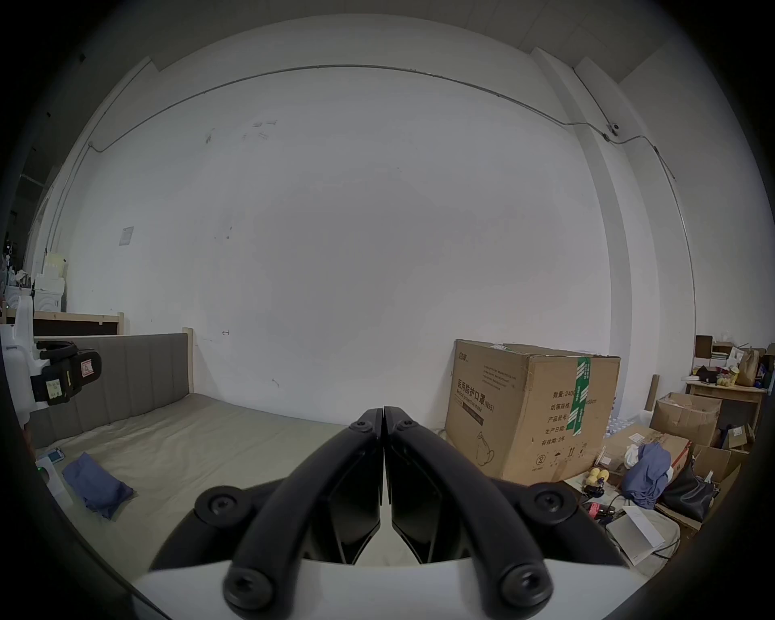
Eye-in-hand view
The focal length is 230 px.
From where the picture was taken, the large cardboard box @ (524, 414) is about 55.1 cm away.
